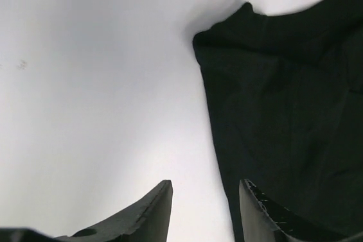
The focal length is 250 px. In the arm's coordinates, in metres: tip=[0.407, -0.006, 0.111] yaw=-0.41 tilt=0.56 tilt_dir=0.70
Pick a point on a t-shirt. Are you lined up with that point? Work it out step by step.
T-shirt: pixel (302, 115)
Going straight down, the gripper lands at: (176, 135)
Error right in the picture: about 0.123 m
Error up in the picture: about 0.014 m
Picture right, in the arm's axes = (cos(yaw), sin(yaw)) = (cos(-0.41), sin(-0.41)) = (0.917, -0.399)
Picture up, in the arm's axes = (-sin(yaw), cos(yaw)) = (0.399, 0.917)
Move = error right * picture right + error up * picture up = 0.123 * (0.917, -0.399) + 0.014 * (0.399, 0.917) = (0.118, -0.036) m
Goal = tip + move = (0.407, -0.006) + (0.118, -0.036) = (0.525, -0.042) m
Length of the move = sqrt(0.118^2 + (-0.036)^2) = 0.123 m
Lined up (within 0.02 m)? 0.123 >= 0.02, so no
